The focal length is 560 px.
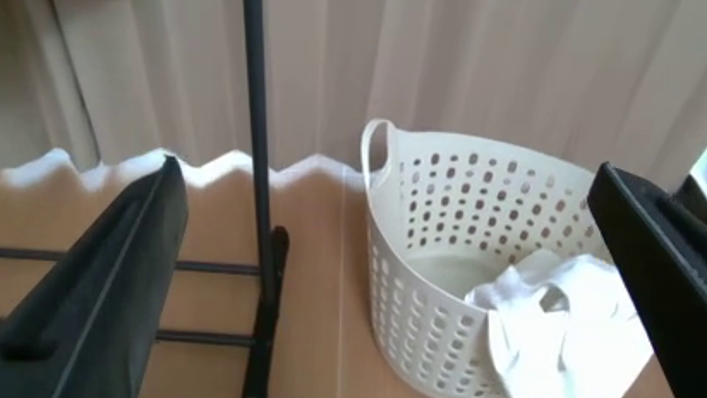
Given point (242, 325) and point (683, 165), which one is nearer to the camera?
point (242, 325)

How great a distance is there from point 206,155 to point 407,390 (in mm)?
730

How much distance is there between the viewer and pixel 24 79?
1197 millimetres

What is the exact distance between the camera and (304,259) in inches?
46.95

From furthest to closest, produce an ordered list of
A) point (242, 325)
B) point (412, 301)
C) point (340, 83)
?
point (340, 83) → point (242, 325) → point (412, 301)

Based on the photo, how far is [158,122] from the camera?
129.7cm

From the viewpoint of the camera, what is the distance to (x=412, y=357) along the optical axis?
88.8 cm

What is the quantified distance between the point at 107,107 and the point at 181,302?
1.565 feet

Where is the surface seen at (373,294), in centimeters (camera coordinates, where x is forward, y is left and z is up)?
(92.4, -3.0, -16.1)

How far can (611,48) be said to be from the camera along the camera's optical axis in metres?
1.166

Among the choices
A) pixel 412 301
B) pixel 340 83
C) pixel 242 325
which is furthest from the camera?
pixel 340 83

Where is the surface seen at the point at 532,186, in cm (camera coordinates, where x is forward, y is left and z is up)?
(102.3, -32.8, 2.3)

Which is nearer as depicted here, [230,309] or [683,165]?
[230,309]

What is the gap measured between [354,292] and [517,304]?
473 millimetres

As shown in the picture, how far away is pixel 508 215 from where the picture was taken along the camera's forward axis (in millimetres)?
1081

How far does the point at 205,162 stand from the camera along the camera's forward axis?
1.344 meters

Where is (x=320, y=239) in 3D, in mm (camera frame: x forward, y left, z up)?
(1242, 79, -92)

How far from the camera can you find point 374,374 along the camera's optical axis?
3.294 ft

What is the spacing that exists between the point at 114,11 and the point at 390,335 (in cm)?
83.0

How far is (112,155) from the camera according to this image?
50.73 inches

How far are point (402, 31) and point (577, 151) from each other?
55.4cm

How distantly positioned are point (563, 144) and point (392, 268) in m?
0.760

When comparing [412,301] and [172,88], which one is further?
[172,88]
